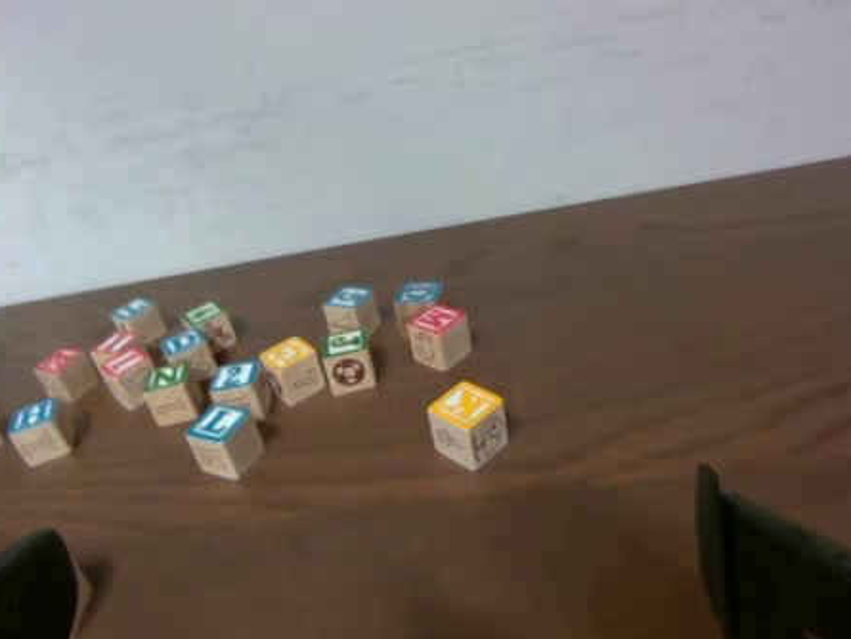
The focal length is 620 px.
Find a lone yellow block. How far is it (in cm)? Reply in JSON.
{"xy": [467, 421], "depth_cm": 31.5}
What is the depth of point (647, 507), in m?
0.285
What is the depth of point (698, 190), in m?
0.554
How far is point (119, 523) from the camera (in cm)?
35.3
